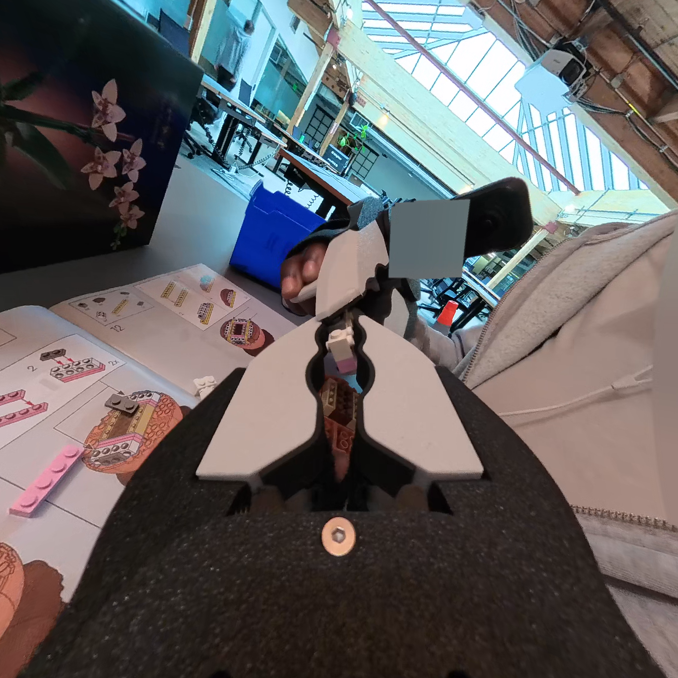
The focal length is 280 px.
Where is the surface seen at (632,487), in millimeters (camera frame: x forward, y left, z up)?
(162, -167, -85)

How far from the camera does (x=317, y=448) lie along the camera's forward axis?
0.071 metres

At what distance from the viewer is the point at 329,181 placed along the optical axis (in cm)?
183.5

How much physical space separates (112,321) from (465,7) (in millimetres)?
4906

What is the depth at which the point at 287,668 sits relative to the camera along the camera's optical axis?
0.122 ft

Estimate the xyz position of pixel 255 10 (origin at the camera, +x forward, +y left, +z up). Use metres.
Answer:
(4.675, 1.378, 5.394)

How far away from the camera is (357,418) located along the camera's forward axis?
0.078 metres

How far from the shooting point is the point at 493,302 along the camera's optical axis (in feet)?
11.934

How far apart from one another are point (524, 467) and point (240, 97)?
20.117ft

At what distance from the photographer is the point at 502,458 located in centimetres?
6.6

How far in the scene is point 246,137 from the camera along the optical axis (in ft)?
13.527

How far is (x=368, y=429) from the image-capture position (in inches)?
2.87

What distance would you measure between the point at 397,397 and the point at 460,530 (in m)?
0.037

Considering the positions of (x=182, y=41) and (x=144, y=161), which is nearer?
(x=144, y=161)

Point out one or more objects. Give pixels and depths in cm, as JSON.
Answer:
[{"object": "open instruction booklet", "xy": [165, 330], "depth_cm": 26.0}, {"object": "dark grey plate", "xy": [123, 403], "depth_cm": 18.1}, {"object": "long pink plate", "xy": [47, 480], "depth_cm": 13.5}]

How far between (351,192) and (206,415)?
2.220 metres

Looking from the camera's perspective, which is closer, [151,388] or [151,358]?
[151,388]

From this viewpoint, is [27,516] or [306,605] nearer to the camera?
[306,605]
